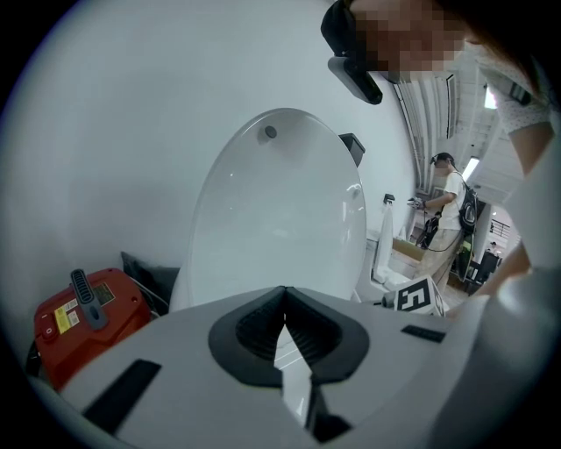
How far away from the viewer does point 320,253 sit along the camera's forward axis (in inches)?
9.17

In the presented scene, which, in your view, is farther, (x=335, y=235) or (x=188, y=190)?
(x=188, y=190)

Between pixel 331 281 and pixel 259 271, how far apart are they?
0.191 meters

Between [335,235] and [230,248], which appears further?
[335,235]

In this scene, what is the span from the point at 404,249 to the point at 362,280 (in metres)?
1.488

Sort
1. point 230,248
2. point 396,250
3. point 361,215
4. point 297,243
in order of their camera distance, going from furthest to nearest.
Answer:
point 396,250, point 361,215, point 297,243, point 230,248

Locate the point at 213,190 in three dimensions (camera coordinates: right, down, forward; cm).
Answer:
(-5.6, -2.7, 10.0)

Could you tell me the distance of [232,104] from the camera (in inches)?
13.57

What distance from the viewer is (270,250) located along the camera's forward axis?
0.156 meters

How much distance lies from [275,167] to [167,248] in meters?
0.448

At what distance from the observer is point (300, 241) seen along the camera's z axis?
7.70 inches

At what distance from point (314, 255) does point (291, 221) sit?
0.276 ft

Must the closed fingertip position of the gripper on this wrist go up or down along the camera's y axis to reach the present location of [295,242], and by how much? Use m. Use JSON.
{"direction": "up", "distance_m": 0.027}

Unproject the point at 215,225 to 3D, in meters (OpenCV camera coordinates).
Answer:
(-0.055, 0.002, 0.103)

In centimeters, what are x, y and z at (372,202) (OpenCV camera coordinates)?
(83.5, -20.3, 108.3)

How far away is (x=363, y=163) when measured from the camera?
2.765ft

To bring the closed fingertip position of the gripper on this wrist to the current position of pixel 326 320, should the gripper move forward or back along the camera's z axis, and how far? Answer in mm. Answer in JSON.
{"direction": "back", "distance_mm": 50}

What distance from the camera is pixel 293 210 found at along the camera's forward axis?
18.0 centimetres

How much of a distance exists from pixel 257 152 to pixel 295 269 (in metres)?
0.165

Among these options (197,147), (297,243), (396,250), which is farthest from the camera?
(396,250)

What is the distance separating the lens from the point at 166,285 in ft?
0.895

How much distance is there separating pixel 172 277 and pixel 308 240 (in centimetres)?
36.7

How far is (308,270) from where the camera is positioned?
213mm

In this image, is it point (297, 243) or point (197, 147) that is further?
point (197, 147)

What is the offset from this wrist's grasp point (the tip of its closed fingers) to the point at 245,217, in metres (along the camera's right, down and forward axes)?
(-0.043, -0.060, 0.017)

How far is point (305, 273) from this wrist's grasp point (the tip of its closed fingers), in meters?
0.107

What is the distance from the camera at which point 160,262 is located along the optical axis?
0.346m
